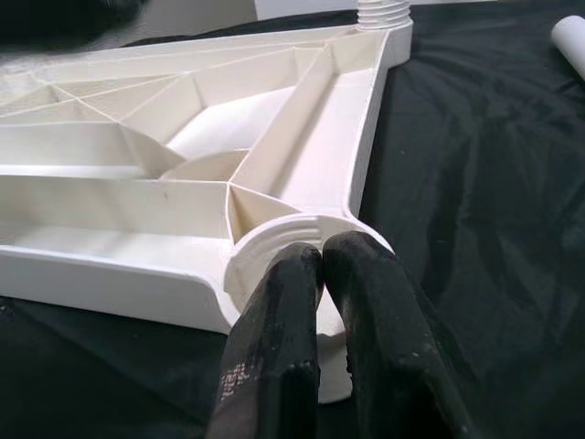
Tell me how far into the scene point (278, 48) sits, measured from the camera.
34.0 cm
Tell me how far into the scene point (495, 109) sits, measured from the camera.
27.3 cm
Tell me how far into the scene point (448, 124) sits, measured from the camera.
26.5 cm
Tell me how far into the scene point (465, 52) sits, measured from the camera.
37.9 cm
